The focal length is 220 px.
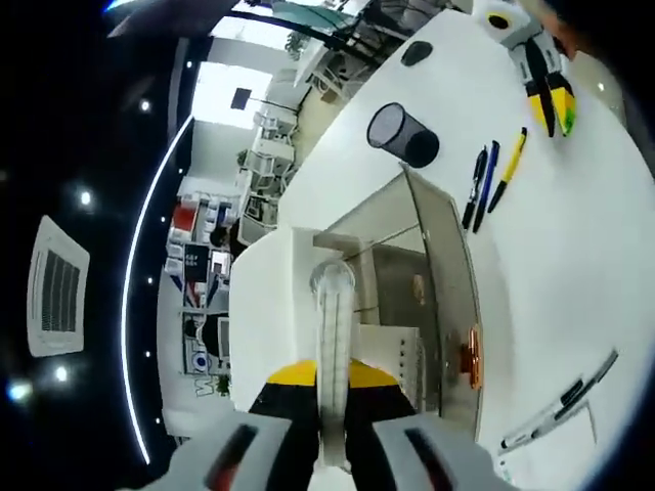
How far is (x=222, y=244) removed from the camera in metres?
2.007

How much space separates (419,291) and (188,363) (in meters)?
5.328

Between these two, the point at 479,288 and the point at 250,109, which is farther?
the point at 250,109

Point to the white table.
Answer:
[574, 276]

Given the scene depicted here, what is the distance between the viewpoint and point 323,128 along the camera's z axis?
2708 mm

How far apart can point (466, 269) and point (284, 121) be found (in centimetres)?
480.5

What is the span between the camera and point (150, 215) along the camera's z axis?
3.308m

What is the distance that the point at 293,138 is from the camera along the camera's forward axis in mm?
4016

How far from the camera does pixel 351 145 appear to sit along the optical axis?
21.75 inches

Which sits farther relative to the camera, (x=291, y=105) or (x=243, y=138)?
(x=243, y=138)

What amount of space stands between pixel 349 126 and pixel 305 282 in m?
0.596

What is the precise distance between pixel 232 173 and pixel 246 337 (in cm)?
626.0

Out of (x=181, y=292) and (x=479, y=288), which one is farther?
(x=181, y=292)

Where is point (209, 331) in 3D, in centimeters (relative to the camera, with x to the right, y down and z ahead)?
(-125.9, 73.2, 187.2)

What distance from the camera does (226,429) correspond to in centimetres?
4.7

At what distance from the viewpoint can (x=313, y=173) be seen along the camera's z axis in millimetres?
764

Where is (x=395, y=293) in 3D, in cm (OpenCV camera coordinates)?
(7.0, 3.6, 23.0)

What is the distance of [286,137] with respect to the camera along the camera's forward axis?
3.920 meters
